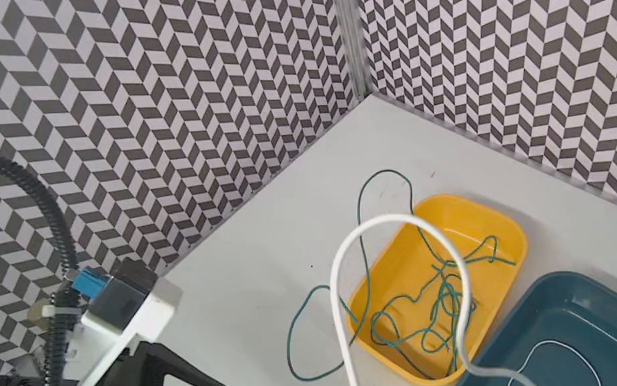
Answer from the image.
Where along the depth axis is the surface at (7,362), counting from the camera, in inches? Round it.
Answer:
28 inches
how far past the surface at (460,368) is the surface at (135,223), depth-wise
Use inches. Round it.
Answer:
8 inches
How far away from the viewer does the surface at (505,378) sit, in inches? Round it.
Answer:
21 inches
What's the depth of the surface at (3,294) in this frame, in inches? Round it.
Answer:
26 inches
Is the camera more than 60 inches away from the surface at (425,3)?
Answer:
no
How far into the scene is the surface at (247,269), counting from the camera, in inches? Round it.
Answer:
30 inches
